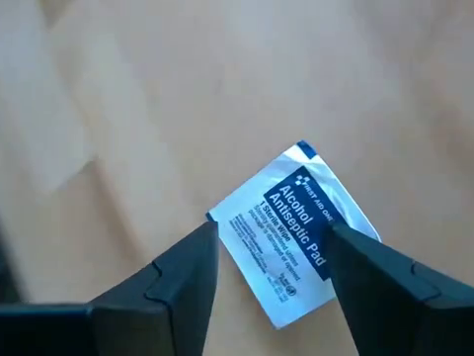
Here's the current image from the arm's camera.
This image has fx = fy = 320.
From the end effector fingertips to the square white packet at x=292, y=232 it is 0.006 m.
